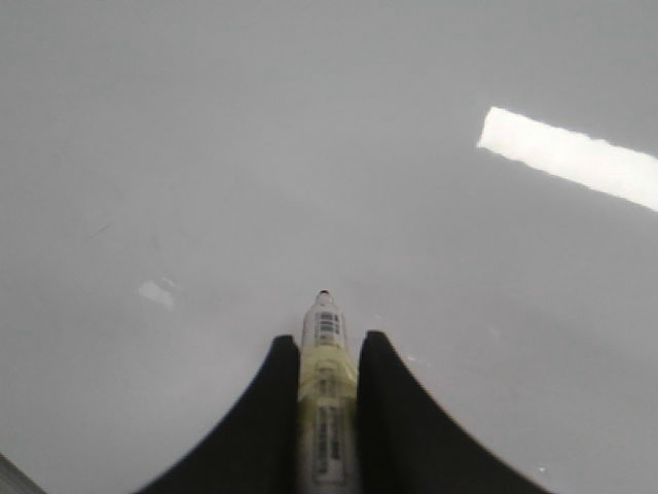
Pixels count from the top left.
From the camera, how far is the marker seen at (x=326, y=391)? Maybe 10.7 cm.
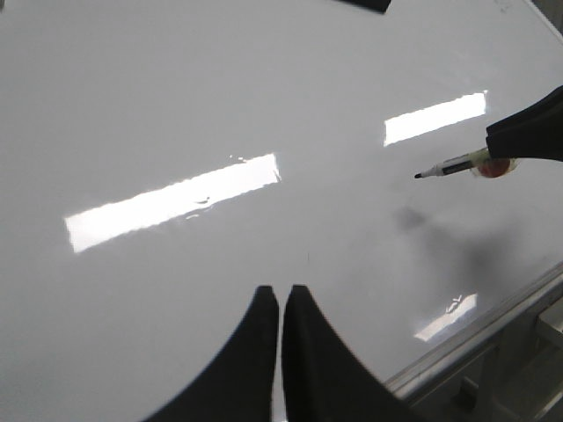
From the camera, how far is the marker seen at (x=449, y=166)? Maybe 42.0 cm.
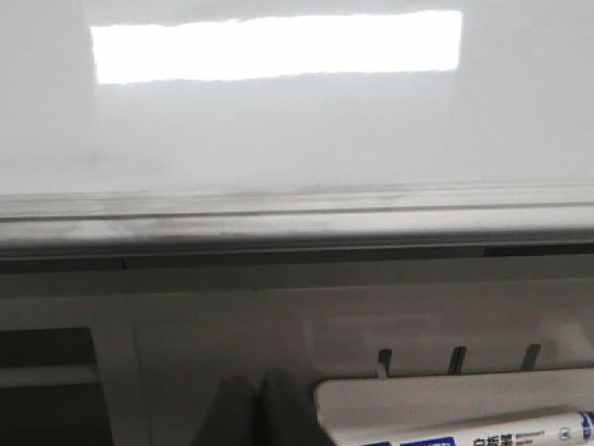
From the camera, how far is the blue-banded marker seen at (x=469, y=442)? Maybe 33.2 cm.
